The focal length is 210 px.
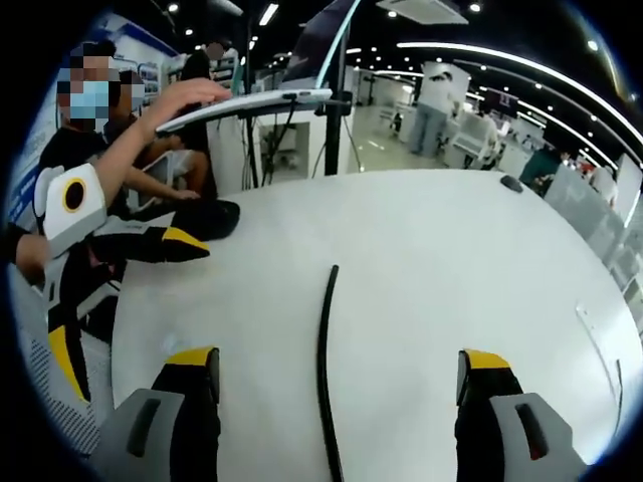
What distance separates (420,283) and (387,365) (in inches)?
3.71

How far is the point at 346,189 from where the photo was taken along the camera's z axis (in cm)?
34.0

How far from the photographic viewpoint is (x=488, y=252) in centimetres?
24.3

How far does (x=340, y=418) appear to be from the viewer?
0.11 metres

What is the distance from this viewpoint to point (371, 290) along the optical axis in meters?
0.19

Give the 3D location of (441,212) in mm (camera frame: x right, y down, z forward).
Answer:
(184, -60, 309)

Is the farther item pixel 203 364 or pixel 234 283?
pixel 234 283

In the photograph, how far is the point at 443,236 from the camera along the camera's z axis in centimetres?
26.2

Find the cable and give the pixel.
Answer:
(324, 337)

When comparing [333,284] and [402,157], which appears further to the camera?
[402,157]

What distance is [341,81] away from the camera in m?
0.34

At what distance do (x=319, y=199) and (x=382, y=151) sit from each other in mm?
2919

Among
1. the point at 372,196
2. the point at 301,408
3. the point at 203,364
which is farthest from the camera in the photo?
the point at 372,196

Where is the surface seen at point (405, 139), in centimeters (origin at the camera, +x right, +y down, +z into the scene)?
(126.7, -182.9, 302.5)

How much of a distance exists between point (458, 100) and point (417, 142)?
98.1 centimetres

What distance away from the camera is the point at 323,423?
0.347ft

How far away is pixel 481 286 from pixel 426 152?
10.379 ft

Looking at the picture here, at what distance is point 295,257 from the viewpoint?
0.22m
